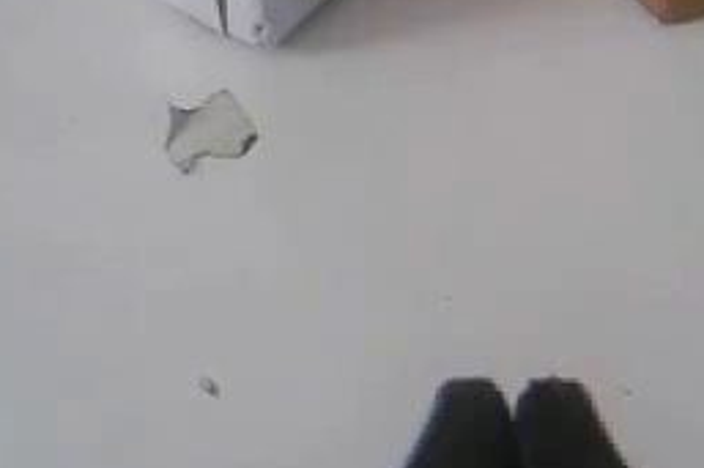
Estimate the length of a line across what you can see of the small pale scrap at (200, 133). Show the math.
Physical size ≈ 1.9 cm
Endpoints: (167, 145), (247, 118)
Apparent size = √((247 − 167)² + (145 − 118)²) = 84 px
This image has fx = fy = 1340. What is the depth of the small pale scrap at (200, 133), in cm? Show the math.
Distance from the camera = focal length × physical size ÷ apparent size = 1340 × 1.9 ÷ 84 = 30.3 cm
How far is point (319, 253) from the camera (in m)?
0.287
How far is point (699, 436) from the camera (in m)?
0.262
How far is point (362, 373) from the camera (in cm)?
26.6
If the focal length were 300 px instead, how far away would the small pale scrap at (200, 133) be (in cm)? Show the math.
Distance from the camera = focal length × physical size ÷ apparent size = 300 × 1.9 ÷ 84 = 6.8 cm
